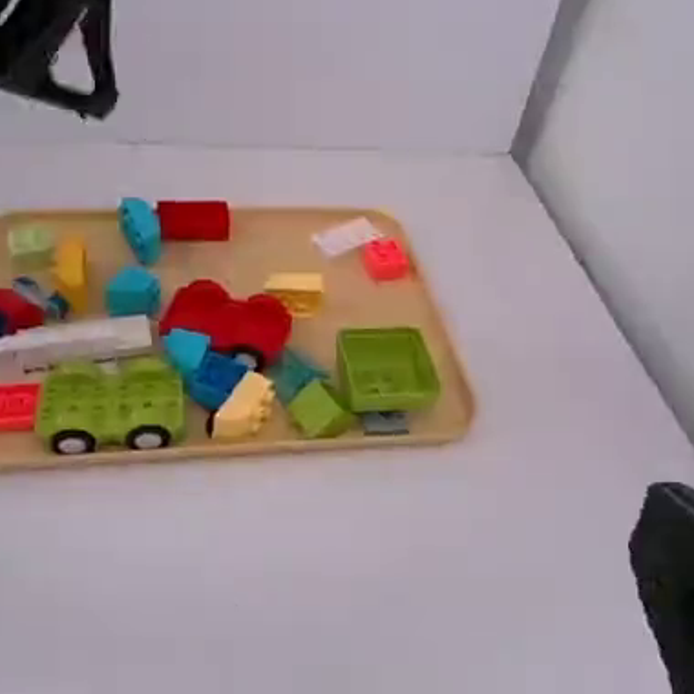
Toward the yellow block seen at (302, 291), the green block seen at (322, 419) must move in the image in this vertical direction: up.
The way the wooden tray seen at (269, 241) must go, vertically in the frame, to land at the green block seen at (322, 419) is down.
